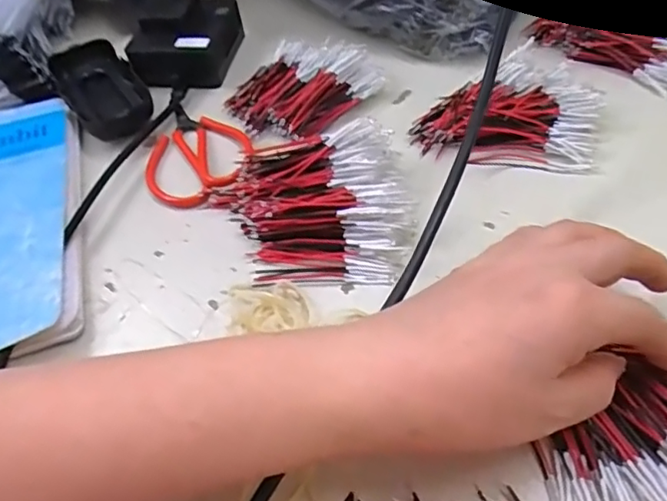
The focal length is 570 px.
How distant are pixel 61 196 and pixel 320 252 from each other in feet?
0.59

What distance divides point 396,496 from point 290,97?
0.912ft

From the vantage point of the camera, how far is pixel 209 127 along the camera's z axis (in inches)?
16.56

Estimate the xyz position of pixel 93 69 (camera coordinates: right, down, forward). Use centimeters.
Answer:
(-19.4, -14.6, 46.2)

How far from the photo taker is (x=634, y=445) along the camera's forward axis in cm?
24.6

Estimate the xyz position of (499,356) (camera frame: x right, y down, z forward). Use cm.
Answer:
(5.8, 3.8, 20.2)

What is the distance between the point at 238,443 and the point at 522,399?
10.2cm

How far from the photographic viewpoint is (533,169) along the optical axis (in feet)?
1.18

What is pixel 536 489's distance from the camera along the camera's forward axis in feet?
0.81

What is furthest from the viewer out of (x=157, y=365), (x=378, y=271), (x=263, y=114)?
(x=263, y=114)

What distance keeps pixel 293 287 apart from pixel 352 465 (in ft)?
0.34

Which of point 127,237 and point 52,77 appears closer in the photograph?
point 127,237

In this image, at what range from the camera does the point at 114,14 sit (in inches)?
21.59

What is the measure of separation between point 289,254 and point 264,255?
0.050ft

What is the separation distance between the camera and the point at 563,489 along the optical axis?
0.792ft

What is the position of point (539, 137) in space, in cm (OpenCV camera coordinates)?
(13.2, -7.3, 36.6)

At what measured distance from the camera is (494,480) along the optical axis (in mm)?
251

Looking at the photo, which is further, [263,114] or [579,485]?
[263,114]

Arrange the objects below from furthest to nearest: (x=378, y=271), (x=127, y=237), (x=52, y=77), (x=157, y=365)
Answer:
1. (x=52, y=77)
2. (x=127, y=237)
3. (x=378, y=271)
4. (x=157, y=365)

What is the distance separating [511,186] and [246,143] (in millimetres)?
180

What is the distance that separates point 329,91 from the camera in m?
0.41

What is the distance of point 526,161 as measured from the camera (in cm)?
36.4
